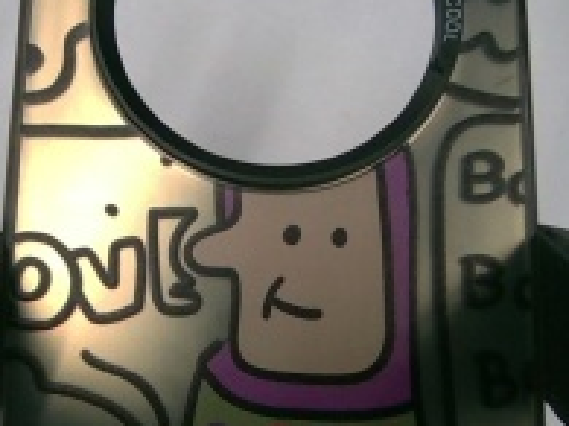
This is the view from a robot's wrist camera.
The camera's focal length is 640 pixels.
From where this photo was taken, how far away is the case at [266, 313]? 84 millimeters.
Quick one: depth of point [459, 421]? 85 millimeters.
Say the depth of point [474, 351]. 87 millimeters.
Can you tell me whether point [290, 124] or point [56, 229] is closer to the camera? Point [56, 229].
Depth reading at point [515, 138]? 93 millimeters.
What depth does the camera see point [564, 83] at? 228 millimeters.
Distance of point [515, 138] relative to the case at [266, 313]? 43 millimeters.
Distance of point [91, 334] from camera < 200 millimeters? Yep.
